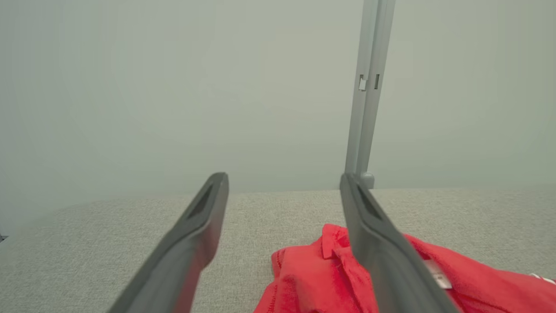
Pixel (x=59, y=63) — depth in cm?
58.9
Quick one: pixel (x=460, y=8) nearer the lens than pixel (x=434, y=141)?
Yes
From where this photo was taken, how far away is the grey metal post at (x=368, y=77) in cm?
66.1
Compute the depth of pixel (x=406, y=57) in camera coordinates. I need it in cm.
65.0
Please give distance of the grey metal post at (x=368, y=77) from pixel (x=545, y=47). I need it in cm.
42.7
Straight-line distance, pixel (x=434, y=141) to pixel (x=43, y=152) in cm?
97.1
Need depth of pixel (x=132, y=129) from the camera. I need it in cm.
65.6
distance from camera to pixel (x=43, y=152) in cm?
66.0
